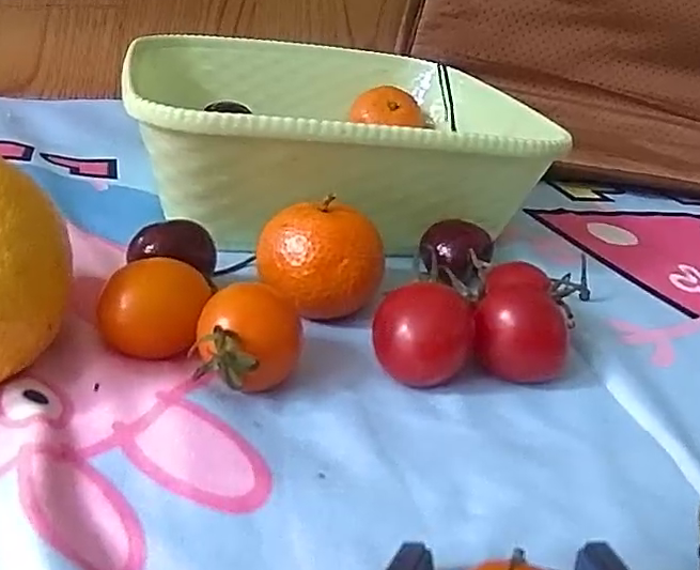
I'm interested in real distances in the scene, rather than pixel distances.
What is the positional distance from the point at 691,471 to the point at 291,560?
0.396 ft

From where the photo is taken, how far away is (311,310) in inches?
9.77

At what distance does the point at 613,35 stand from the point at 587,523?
0.48 meters

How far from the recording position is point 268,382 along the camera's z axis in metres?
0.21

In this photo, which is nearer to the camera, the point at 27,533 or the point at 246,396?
the point at 27,533

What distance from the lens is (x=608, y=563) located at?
0.420 ft

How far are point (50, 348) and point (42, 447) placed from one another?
4.6cm

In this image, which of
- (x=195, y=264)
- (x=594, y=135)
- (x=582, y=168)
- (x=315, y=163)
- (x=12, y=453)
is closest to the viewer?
(x=12, y=453)

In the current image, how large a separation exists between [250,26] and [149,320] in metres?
0.37

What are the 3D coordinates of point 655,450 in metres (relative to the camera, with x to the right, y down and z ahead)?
(0.089, 0.048, 0.218)

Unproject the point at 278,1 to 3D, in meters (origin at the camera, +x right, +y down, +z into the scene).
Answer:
(-0.055, -0.193, 0.524)

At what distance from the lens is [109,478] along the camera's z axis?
177mm

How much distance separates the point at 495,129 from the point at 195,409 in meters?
0.22

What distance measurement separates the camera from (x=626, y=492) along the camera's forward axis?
20.0cm

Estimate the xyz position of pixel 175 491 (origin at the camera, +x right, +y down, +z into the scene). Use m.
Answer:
(-0.041, 0.046, 0.177)

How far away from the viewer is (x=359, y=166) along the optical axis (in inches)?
10.79

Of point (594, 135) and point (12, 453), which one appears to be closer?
point (12, 453)

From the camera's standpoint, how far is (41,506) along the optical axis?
0.16 metres

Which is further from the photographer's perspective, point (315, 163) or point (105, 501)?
point (315, 163)

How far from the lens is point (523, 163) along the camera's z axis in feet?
0.96

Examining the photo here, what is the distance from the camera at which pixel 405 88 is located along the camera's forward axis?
432 millimetres

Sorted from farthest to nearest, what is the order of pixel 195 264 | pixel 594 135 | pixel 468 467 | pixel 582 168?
pixel 594 135 → pixel 582 168 → pixel 195 264 → pixel 468 467

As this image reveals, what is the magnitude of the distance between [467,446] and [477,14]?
0.41 metres
